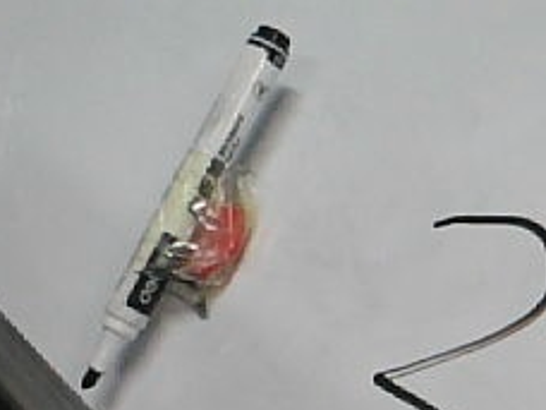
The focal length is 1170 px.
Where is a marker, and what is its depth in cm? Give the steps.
Location: (164, 248)
Opposite edges: (92, 386), (274, 30)
Span in pixels = √((274 − 92)² + (386 − 30)²) = 400 px
Actual span ≈ 13.8 cm
Depth = focal length × actual span ÷ span in pixels = 1170 × 13.8 ÷ 400 = 40.4 cm
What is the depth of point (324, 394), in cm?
35.9
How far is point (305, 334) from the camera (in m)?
0.374
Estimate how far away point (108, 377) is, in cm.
41.6
